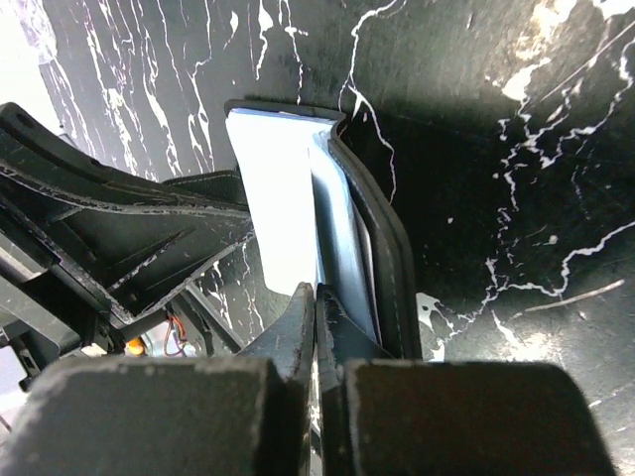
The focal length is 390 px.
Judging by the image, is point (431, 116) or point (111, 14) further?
point (111, 14)

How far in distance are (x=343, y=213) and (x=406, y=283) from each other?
0.03m

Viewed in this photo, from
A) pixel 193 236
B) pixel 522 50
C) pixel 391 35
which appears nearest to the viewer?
pixel 522 50

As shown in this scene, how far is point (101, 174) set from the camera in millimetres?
175

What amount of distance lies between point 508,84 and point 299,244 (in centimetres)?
11.3

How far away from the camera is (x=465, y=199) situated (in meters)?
0.12

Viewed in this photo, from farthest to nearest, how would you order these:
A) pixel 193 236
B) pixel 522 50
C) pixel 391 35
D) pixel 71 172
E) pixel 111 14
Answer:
pixel 111 14
pixel 193 236
pixel 71 172
pixel 391 35
pixel 522 50

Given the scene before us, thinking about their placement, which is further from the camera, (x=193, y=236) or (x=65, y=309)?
(x=193, y=236)

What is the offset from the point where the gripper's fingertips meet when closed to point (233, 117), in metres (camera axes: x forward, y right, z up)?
(0.024, -0.037, 0.075)

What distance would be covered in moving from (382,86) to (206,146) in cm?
13.7

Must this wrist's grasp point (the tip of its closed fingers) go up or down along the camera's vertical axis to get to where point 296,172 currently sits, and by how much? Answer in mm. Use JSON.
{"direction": "up", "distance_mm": 49}

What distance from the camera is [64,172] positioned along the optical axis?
15.7cm

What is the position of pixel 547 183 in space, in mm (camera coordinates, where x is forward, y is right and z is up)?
(96, 56, 15)

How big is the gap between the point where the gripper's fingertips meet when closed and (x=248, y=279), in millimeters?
129

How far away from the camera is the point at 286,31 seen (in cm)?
13.9

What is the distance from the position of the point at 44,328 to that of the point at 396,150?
0.523 ft

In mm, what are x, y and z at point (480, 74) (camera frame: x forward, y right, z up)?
(97, 40, 42)

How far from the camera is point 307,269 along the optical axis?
0.19 meters

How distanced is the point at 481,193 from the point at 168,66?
19.0 cm

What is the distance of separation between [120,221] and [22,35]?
0.41m

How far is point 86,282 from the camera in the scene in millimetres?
168

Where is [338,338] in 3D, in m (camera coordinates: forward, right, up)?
(0.090, 0.004, -0.022)

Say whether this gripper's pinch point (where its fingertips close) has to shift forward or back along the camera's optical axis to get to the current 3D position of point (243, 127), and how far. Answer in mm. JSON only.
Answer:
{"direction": "forward", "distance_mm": 22}

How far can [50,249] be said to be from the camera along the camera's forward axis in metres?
0.15

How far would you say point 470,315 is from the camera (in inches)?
5.27

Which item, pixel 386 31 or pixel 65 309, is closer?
pixel 386 31

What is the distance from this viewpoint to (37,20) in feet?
1.20
